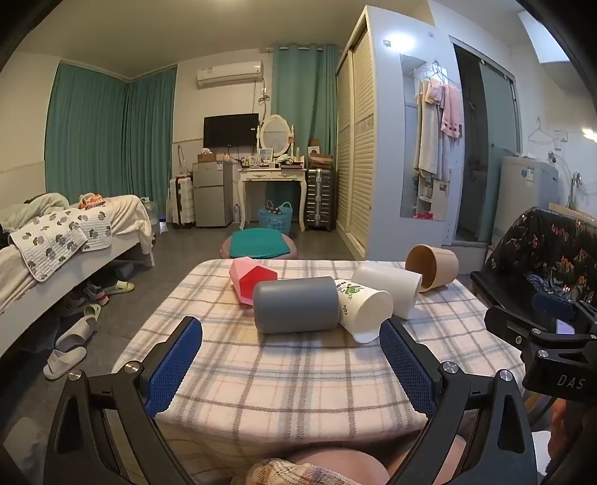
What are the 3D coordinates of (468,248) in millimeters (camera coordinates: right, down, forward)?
(1473, -60, 1478)

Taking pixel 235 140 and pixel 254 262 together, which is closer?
pixel 254 262

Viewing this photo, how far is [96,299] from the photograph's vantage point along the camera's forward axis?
104.3 centimetres

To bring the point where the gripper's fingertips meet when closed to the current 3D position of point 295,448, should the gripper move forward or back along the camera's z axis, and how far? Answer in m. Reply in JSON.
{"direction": "forward", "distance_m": 0.029}

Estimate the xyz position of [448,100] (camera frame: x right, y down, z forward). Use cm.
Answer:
(105.7, -104.0, 98.8)

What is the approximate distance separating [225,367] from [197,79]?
11.042ft

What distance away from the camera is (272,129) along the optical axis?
2.534 meters

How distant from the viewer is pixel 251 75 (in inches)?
88.67

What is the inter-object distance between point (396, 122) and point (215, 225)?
2.304m

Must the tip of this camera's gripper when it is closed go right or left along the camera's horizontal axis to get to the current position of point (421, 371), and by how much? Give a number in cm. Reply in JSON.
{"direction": "right", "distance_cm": 4.7}

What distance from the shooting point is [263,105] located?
2.472m

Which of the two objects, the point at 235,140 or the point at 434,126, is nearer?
the point at 434,126

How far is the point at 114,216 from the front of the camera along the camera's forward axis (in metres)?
1.150

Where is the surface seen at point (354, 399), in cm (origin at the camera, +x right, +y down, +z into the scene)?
(6.5, 14.5, 19.4)

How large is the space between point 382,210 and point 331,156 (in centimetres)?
130.4

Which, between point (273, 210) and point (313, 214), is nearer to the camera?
point (273, 210)

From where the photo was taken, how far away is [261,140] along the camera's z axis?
258.2 cm

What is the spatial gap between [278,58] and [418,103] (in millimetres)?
2143

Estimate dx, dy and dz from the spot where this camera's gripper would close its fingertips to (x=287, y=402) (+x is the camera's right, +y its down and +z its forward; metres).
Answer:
(-0.002, 0.110, 0.063)

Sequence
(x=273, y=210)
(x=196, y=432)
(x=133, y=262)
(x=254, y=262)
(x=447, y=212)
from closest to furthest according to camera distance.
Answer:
(x=196, y=432)
(x=254, y=262)
(x=447, y=212)
(x=133, y=262)
(x=273, y=210)

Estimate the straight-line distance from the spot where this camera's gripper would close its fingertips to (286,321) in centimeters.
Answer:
14.4

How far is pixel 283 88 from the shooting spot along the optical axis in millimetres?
2365

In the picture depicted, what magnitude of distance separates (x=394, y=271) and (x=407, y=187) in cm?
129.9

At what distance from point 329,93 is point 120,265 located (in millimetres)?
2962

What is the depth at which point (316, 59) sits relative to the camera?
7.108 feet

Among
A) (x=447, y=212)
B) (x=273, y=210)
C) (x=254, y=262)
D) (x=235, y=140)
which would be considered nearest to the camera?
(x=254, y=262)

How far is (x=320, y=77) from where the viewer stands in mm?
2271
